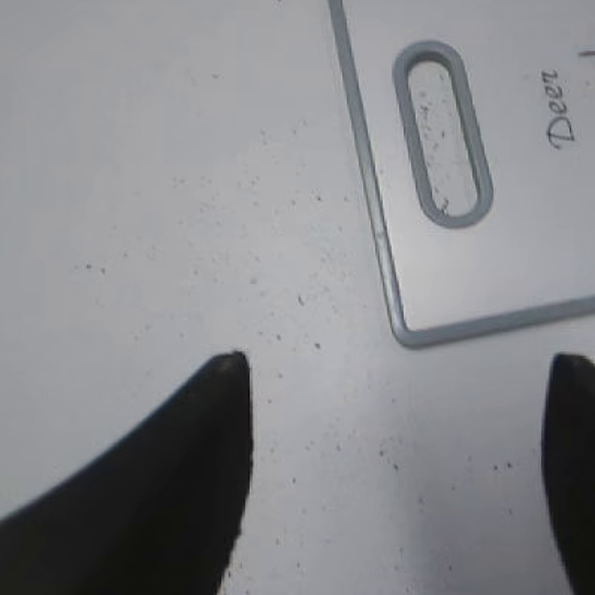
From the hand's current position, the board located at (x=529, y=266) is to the right.
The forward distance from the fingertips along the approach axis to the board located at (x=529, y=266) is 9.5 in.
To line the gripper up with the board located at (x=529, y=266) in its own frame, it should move 2.8 in to the right and 3.3 in down.
